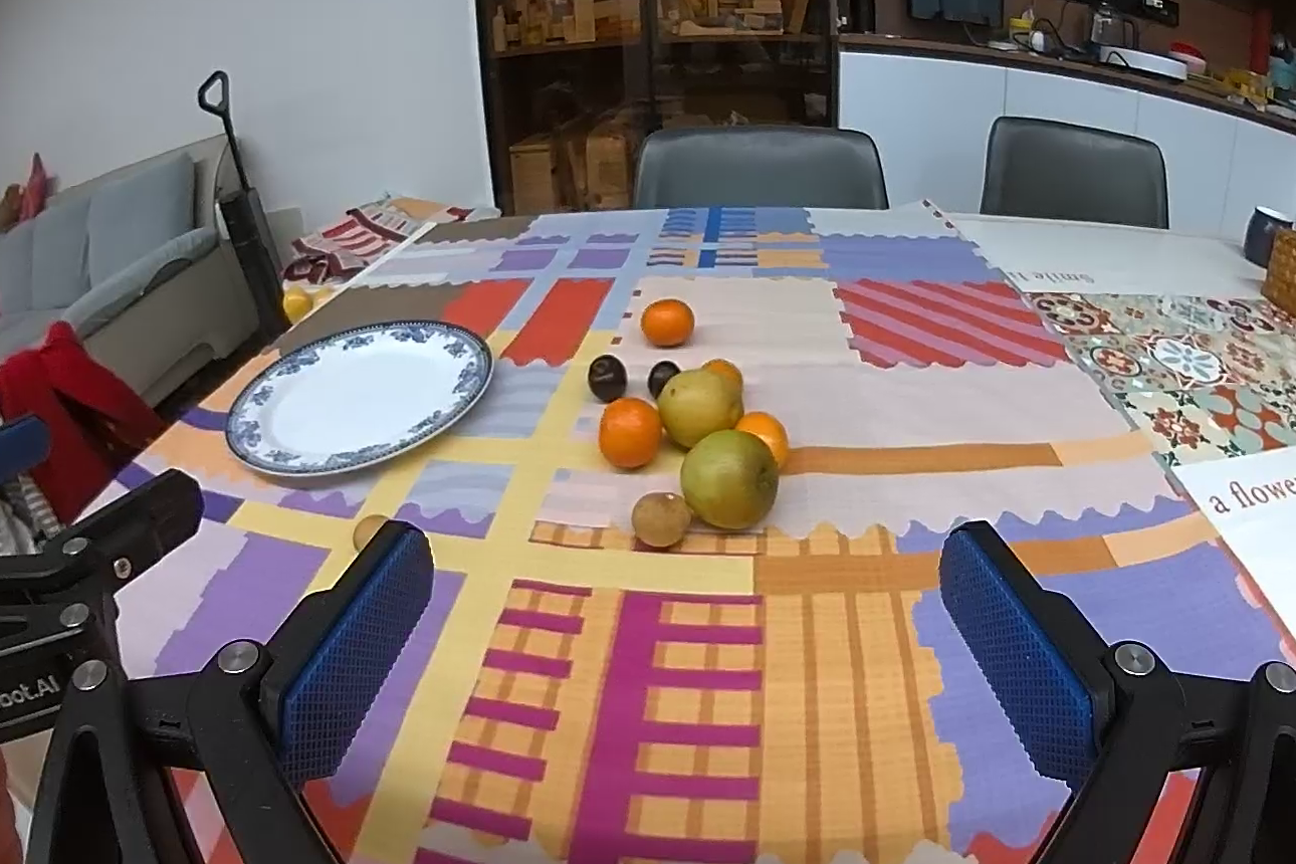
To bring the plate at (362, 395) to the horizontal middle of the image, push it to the right.
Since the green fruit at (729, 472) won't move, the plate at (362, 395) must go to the right in the image to meet it.
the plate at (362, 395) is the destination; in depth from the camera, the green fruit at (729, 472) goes farther
